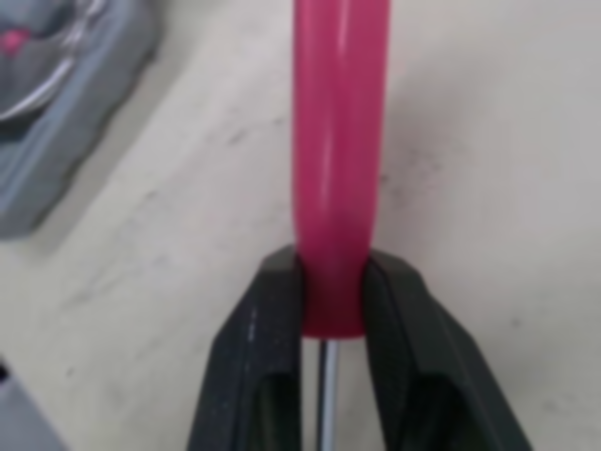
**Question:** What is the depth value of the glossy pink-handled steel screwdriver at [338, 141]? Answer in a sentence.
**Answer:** The z-distance from the camera to the glossy pink-handled steel screwdriver at [338, 141] is 8.1 cm.

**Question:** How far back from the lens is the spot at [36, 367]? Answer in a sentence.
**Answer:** The spot at [36, 367] has a depth from the camera of 16.3 cm.

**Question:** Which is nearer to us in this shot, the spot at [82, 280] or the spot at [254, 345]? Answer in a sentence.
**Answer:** For the spot at [82, 280] versus the spot at [254, 345], closer to the camera is the spot at [254, 345].

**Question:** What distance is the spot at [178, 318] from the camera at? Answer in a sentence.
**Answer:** The distance between the lens and the spot at [178, 318] is 14.4 cm.

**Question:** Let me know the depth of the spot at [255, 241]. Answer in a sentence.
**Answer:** From the lens, the spot at [255, 241] is about 13.6 cm away.

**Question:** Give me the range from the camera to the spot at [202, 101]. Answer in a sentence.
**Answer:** The camera sees the spot at [202, 101] at a depth of 13.9 cm.

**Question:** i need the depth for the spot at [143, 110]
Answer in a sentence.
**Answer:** The camera is separated from the spot at [143, 110] by 14.4 cm.

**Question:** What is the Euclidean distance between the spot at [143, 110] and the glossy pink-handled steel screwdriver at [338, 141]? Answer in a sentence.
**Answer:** The distance of the spot at [143, 110] from the glossy pink-handled steel screwdriver at [338, 141] is about 9.9 cm.

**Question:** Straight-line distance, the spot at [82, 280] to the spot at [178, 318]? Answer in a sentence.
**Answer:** The actual distance between the spot at [82, 280] and the spot at [178, 318] is close to 4.8 cm.

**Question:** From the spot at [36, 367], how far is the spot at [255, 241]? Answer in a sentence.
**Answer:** The straight-line distance between the spot at [36, 367] and the spot at [255, 241] is 11.9 cm.

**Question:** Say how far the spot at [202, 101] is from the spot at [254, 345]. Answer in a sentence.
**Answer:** The spot at [202, 101] and the spot at [254, 345] sit about 10.6 cm from each other.

